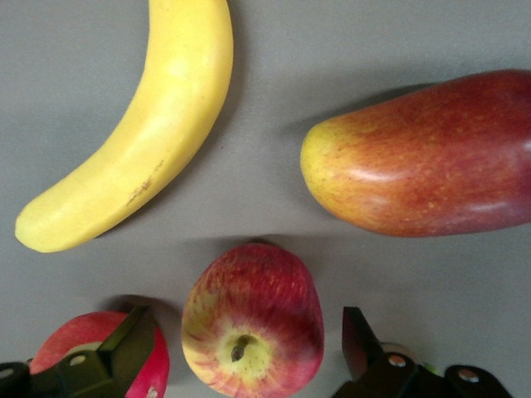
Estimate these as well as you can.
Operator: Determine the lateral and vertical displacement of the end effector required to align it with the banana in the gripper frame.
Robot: left by 3 cm, up by 10 cm
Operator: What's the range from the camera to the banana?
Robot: roughly 14 cm
